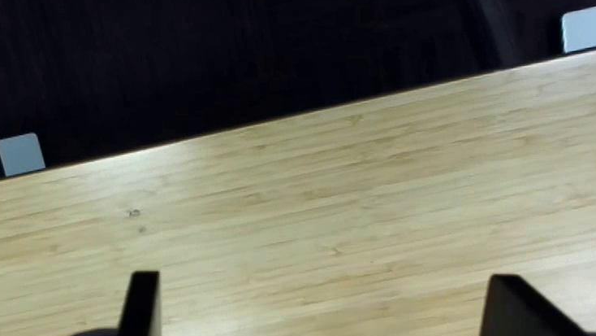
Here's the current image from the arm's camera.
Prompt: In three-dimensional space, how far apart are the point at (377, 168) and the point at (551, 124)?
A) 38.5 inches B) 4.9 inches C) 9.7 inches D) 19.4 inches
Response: B)

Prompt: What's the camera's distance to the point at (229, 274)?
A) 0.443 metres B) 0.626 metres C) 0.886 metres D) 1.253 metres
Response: A)

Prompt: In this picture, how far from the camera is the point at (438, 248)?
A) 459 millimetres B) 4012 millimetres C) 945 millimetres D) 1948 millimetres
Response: A)

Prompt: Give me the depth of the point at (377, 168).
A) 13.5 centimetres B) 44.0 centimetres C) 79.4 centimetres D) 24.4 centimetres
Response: B)

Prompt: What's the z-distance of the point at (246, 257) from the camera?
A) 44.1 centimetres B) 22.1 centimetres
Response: A)

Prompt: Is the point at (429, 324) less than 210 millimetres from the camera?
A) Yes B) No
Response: B)

